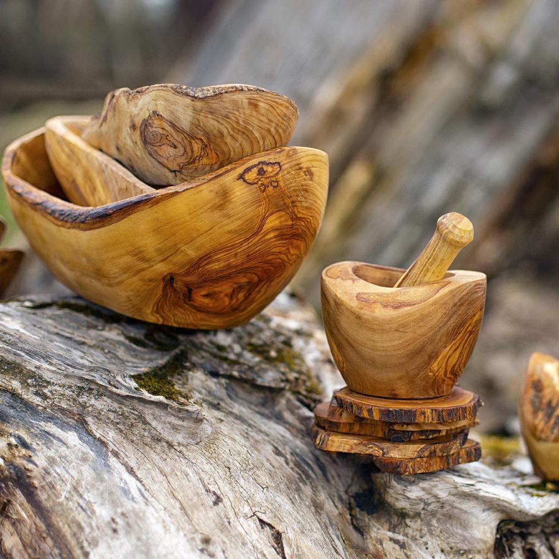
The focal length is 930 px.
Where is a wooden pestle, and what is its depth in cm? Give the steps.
Pixel: (439, 250)
Edges: (408, 286), (467, 217)
Size in pixels = √((467 - 408)² + (286 - 217)²) = 91 px
Physical size ≈ 6.3 cm
Depth = focal length · physical size / size in pixels = 930 · 6.3 / 91 = 64.4 cm
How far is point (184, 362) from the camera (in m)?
0.710
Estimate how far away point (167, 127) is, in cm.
62.8
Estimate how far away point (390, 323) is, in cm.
61.6
